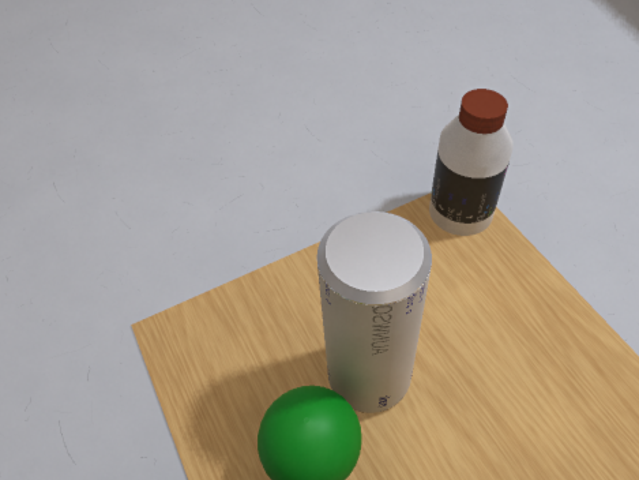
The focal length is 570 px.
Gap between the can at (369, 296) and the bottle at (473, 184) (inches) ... 4
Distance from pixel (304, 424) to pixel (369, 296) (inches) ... 3
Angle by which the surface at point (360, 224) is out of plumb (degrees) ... 90
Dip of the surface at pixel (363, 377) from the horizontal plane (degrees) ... 90
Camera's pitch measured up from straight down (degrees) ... 38
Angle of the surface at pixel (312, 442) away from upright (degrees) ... 67
